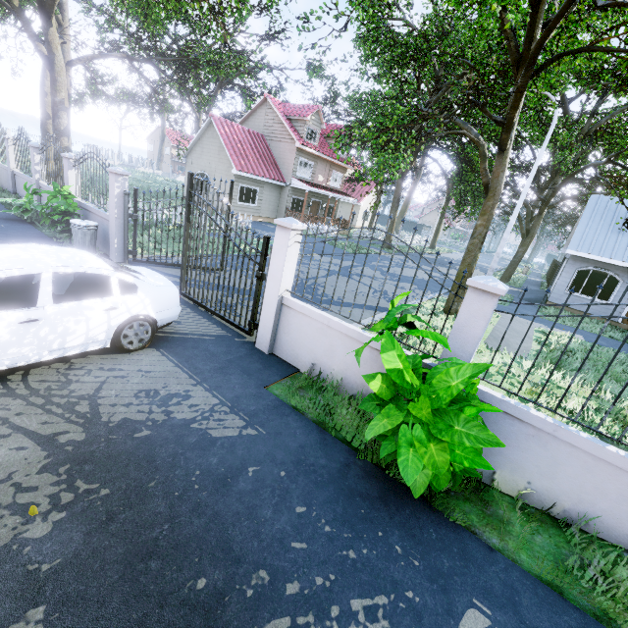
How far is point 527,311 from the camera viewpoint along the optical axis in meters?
15.6

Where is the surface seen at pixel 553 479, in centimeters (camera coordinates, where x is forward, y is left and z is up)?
(379, -289, -199)

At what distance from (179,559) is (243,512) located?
0.67m

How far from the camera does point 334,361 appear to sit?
542cm

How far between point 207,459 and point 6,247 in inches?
163

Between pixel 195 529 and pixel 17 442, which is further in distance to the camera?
pixel 17 442

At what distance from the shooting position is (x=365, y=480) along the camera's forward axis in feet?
12.7

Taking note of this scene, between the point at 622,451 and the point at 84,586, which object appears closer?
the point at 84,586

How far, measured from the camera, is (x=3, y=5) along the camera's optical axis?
49.9 ft

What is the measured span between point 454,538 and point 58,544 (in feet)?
12.3

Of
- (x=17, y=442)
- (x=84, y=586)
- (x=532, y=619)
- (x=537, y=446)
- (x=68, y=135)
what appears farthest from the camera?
(x=68, y=135)

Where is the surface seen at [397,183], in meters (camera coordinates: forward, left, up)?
(27.14, -7.25, 11.24)

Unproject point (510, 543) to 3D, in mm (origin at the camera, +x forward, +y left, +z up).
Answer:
(3512, -2200, -2562)

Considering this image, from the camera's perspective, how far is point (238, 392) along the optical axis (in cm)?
491

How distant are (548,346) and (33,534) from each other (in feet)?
41.0

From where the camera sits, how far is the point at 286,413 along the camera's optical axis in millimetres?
4684

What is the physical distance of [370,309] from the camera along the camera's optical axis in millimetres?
10570

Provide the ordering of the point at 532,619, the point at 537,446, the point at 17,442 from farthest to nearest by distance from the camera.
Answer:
the point at 537,446
the point at 17,442
the point at 532,619

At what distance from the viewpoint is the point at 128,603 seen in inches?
91.4

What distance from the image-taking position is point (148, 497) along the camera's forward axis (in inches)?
121

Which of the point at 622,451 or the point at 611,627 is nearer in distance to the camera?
the point at 611,627

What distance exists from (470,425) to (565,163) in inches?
853

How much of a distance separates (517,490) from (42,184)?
1688 cm
